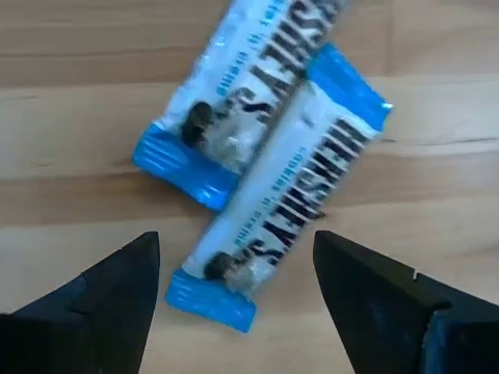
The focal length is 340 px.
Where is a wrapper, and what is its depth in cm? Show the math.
Pixel: (333, 119)
Edge pixels: (204, 316), (359, 76)
Size in the image = √((359 - 204)² + (316 - 76)²) = 286 px
True size ≈ 9.4 cm
Depth = focal length × true size / size in the image = 340 × 9.4 / 286 = 11.2 cm
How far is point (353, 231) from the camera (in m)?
0.124
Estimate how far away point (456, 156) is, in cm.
12.0
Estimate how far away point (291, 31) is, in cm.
9.8
